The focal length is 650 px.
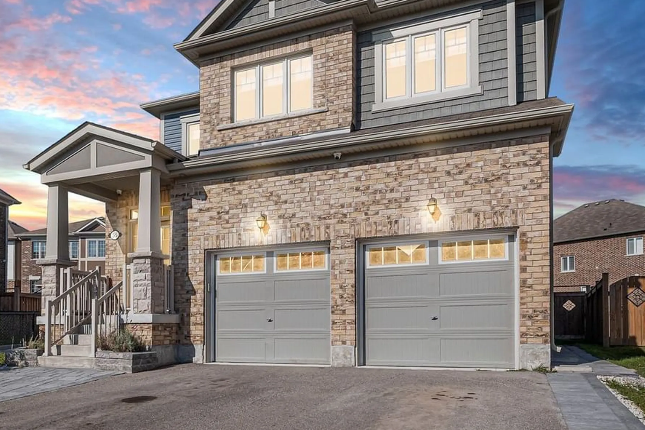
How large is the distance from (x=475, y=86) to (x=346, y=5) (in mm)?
3209

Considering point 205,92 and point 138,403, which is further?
point 205,92

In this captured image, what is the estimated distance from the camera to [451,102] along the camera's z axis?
13748 millimetres

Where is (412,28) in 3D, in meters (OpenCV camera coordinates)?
(1.94, -4.08, 14.35)

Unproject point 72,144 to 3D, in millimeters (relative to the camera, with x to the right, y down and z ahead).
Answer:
(-5883, -1670, 14790)

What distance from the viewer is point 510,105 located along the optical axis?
13179 millimetres

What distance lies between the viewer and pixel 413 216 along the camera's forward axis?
12.8 m

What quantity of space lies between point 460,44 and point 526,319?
582cm

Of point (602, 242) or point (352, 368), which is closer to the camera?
point (352, 368)

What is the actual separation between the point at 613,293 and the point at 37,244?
141 feet

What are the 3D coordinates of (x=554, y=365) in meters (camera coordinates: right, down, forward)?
(4.15, 2.69, 12.44)

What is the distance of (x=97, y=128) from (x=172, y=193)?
90.4 inches

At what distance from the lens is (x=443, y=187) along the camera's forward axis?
12699mm

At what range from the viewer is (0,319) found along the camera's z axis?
21.5 m

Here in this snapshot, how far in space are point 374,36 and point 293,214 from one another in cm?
442

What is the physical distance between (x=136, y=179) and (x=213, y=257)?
2771mm

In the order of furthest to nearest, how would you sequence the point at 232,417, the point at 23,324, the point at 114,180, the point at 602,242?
the point at 602,242
the point at 23,324
the point at 114,180
the point at 232,417

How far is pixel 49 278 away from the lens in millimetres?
14446

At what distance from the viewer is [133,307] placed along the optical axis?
552 inches

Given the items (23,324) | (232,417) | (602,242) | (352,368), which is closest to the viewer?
(232,417)

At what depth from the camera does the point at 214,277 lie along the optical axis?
1463 centimetres

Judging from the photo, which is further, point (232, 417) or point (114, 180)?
point (114, 180)

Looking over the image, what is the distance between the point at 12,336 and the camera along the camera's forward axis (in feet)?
71.7
